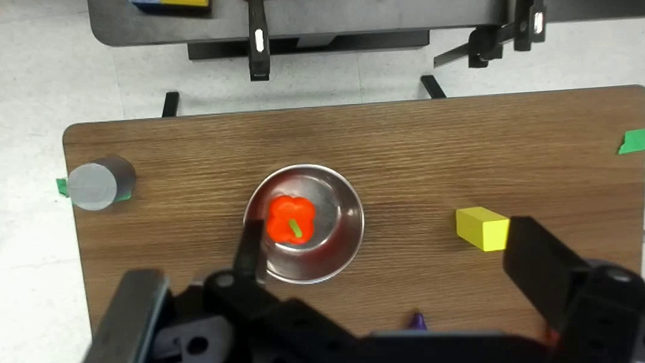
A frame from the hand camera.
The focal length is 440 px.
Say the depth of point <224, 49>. 950 millimetres.
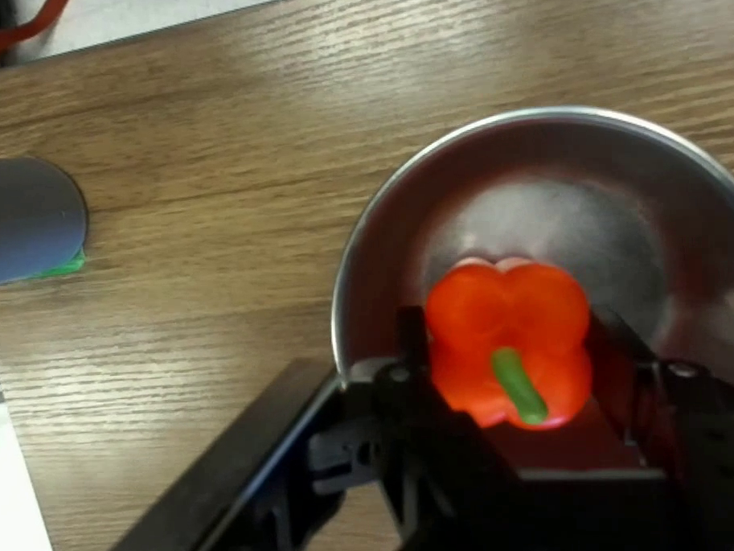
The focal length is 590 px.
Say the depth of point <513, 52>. 186 millimetres.
